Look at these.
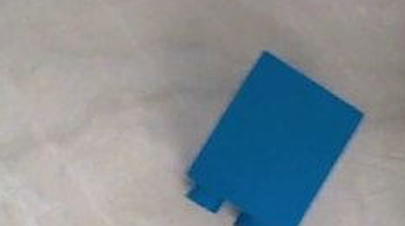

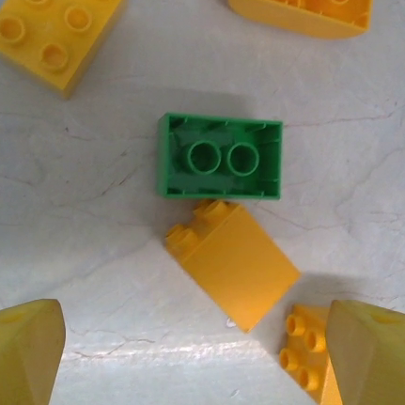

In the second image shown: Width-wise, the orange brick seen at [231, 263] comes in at 3.1 cm.
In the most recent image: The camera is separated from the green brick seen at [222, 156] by 14.7 cm.
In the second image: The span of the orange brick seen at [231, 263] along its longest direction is 4.7 cm.
